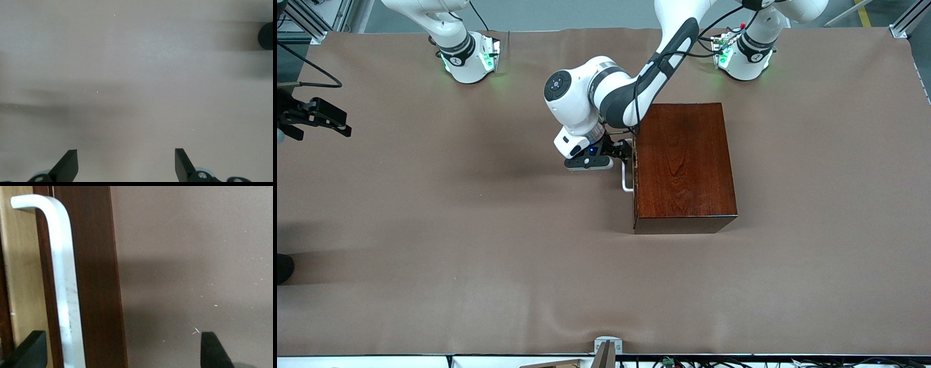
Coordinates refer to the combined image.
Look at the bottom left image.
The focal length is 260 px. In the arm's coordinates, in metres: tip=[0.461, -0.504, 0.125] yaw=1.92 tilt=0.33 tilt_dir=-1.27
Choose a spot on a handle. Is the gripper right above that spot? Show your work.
Handle: at (64, 284)
Spot straight below the gripper: (170, 292)
Offset right in the image ≈ -0.028 m
Offset up in the image ≈ 0.041 m
Image right, in the arm's axes = (cos(yaw), sin(yaw)) = (cos(1.92), sin(1.92)) = (-0.342, 0.940)
Image up, in the arm's axes = (-sin(yaw), cos(yaw)) = (-0.940, -0.342)
Move = offset right × image right + offset up × image up = -0.028 × (-0.342, 0.940) + 0.041 × (-0.940, -0.342) = (-0.029, -0.040) m
Goal = tip + move = (0.461, -0.504) + (-0.029, -0.040) = (0.432, -0.544) m
Length of the move = √((-0.029)² + (-0.040)²) = 0.049 m
Lined up (within 0.02 m)? 0.049 ≥ 0.02, so no
